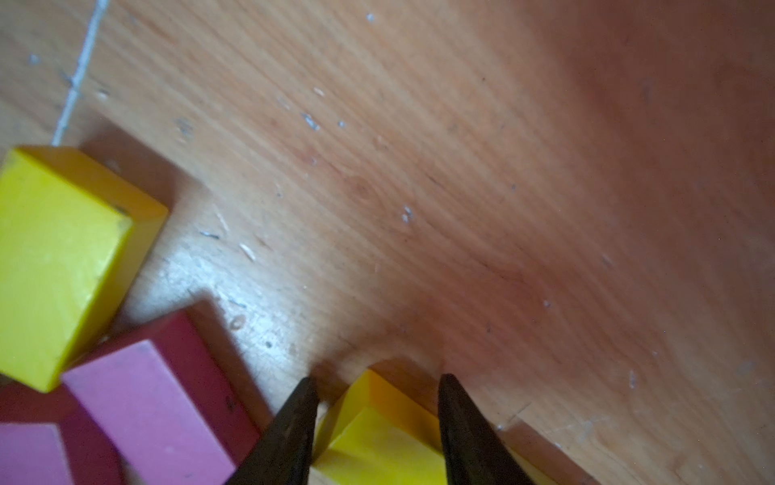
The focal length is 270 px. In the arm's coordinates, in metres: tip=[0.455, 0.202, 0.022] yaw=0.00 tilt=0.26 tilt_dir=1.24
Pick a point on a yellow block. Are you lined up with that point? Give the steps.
Yellow block: pixel (378, 438)
Going straight down, the gripper lands at: (382, 393)
Error right in the image ≈ -0.002 m
Error up in the image ≈ -0.005 m
Image right, in the arm's axes = (cos(yaw), sin(yaw)) = (cos(0.00), sin(0.00)) = (1.000, 0.000)
Image up, in the arm's axes = (-sin(yaw), cos(yaw)) = (0.000, 1.000)
Move = error right · image right + error up · image up = -0.002 · (1.000, 0.000) + (-0.005) · (0.000, 1.000) = (-0.002, -0.005) m
Target = tip + move = (0.455, 0.202) + (-0.002, -0.005) = (0.453, 0.197) m
Distance to move = √((-0.002)² + (-0.005)²) = 0.005 m
Lined up (within 0.02 m)? 0.005 < 0.02, so yes
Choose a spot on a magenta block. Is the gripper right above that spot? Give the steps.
Magenta block: pixel (151, 388)
Going straight down, the gripper lands at: (382, 393)
Error right in the image ≈ -0.066 m
Error up in the image ≈ 0.014 m
Image right, in the arm's axes = (cos(yaw), sin(yaw)) = (cos(0.00), sin(0.00)) = (1.000, 0.000)
Image up, in the arm's axes = (-sin(yaw), cos(yaw)) = (0.000, 1.000)
Move = error right · image right + error up · image up = -0.066 · (1.000, 0.000) + 0.014 · (0.000, 1.000) = (-0.066, 0.014) m
Target = tip + move = (0.455, 0.202) + (-0.066, 0.014) = (0.389, 0.216) m
Distance to move = √((-0.066)² + 0.014²) = 0.067 m
Lined up (within 0.02 m)? 0.067 ≥ 0.02, so no
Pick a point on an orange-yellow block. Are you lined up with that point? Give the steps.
Orange-yellow block: pixel (82, 223)
Going straight down, the gripper lands at: (382, 393)
Error right in the image ≈ -0.074 m
Error up in the image ≈ 0.059 m
Image right, in the arm's axes = (cos(yaw), sin(yaw)) = (cos(0.00), sin(0.00)) = (1.000, 0.000)
Image up, in the arm's axes = (-sin(yaw), cos(yaw)) = (0.000, 1.000)
Move = error right · image right + error up · image up = -0.074 · (1.000, 0.000) + 0.059 · (0.000, 1.000) = (-0.074, 0.059) m
Target = tip + move = (0.455, 0.202) + (-0.074, 0.059) = (0.381, 0.261) m
Distance to move = √((-0.074)² + 0.059²) = 0.095 m
Lined up (within 0.02 m)? 0.095 ≥ 0.02, so no
